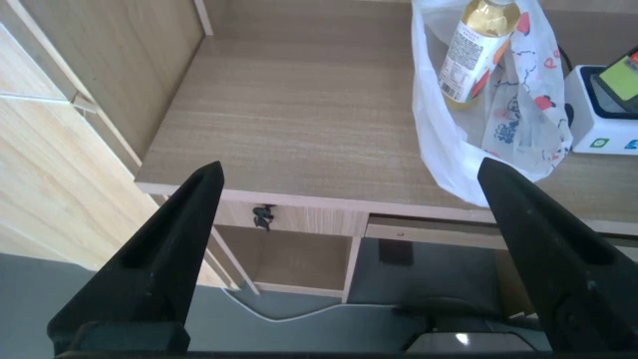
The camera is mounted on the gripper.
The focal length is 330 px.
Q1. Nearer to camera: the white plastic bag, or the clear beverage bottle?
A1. The closer one is the clear beverage bottle.

